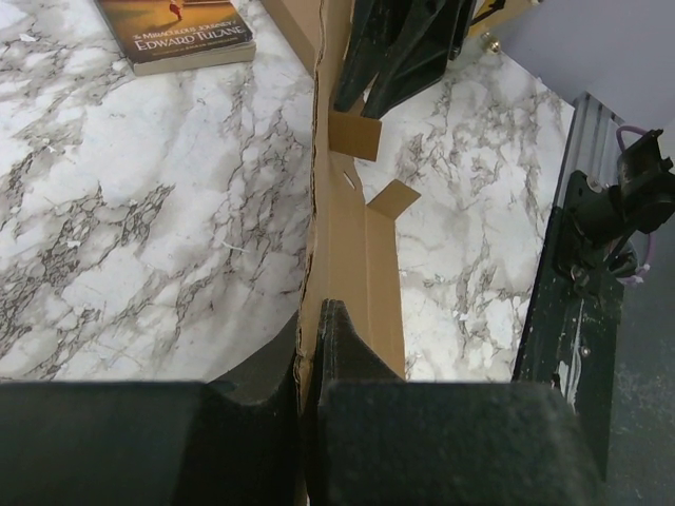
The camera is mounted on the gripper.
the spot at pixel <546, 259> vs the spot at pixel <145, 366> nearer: spot at pixel <145, 366>
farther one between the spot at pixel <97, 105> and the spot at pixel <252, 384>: spot at pixel <97, 105>
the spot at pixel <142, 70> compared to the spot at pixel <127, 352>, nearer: spot at pixel <127, 352>
